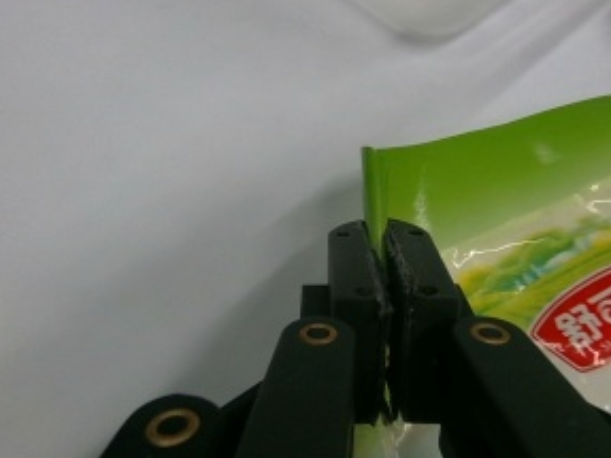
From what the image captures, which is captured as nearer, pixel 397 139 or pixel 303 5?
pixel 397 139

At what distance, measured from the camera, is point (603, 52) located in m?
0.183

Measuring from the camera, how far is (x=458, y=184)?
0.435 feet

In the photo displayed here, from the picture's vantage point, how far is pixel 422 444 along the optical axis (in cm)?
8.6

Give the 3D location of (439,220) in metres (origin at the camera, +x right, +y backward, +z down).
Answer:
(0.037, -0.125, -0.002)

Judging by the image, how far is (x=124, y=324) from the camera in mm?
125

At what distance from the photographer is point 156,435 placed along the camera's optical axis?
5.6cm

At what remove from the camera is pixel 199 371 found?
0.119 m

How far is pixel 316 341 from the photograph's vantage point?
0.228ft

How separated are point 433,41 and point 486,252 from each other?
106 mm

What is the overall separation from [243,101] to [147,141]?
0.118ft

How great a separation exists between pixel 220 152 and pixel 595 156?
0.119 m

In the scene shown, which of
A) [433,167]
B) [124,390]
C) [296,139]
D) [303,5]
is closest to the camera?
[124,390]

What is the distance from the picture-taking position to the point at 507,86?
0.172 meters

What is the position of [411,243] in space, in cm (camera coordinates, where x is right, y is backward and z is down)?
(2.2, -9.3, 0.3)

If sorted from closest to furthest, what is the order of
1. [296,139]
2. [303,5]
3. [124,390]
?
[124,390] < [296,139] < [303,5]

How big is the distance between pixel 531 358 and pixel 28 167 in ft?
0.501

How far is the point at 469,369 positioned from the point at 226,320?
7.6 cm

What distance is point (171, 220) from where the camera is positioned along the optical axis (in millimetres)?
141

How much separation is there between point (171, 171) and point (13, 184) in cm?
4.8

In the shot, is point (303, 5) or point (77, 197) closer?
point (77, 197)

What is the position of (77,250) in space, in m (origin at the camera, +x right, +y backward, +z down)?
(-0.065, -0.136, 0.006)
